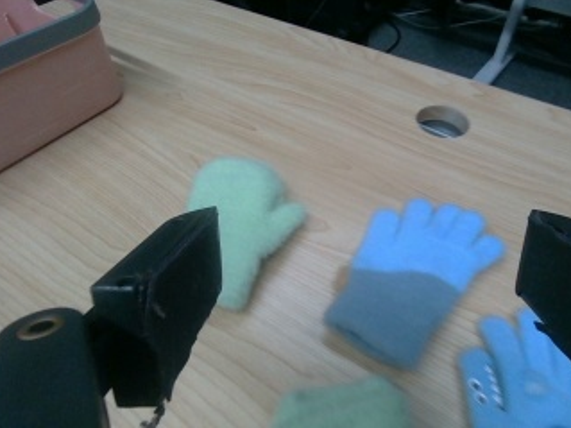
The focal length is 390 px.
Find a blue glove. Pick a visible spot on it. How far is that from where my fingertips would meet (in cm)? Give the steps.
Where the fingertips would meet: at (361, 242), depth: about 11.2 cm
Blue glove: at (425, 253), depth: about 25.5 cm
Ahead = object depth - fingertip depth = 25.5 - 11.2 = 14.3 cm
Right of the fingertips: about 5.4 cm
Down from the fingertips: about 1.8 cm
Total distance = sqrt(ahead^2 + right^2 + down^2) = sqrt(14.3^2 + 5.4^2 + 1.8^2) = 15.4 cm
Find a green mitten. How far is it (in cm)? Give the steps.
Position in the image: (360, 405)
Edge pixels: (281, 402), (405, 402)
Span in pixels = 405 - 281 = 124 px
Actual span: about 6.0 cm
Distance = focal length * actual span / span in pixels = 390 * 6.0 / 124 = 18.9 cm
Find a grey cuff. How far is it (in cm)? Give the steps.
Position in the image: (391, 308)
Edge pixels: (348, 283), (432, 334)
Span in pixels = sqrt((432 - 348)^2 + (334 - 283)^2) = 98 px
Actual span: about 5.6 cm
Distance = focal length * actual span / span in pixels = 390 * 5.6 / 98 = 22.3 cm
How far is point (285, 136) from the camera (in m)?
0.35
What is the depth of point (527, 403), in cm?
19.8
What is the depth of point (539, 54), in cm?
164.1
